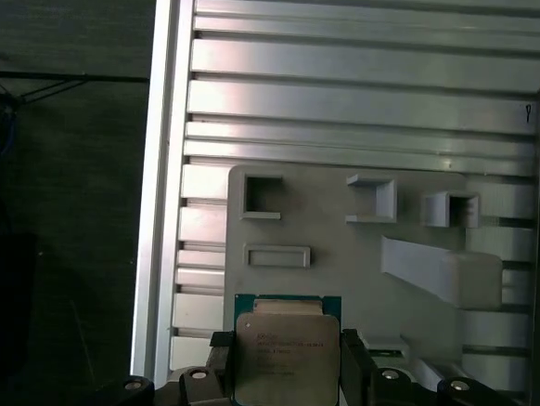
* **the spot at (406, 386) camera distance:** 107 mm.
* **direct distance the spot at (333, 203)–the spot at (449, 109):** 143 mm.
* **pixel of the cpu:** (285, 361)
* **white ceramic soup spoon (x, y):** Not found.
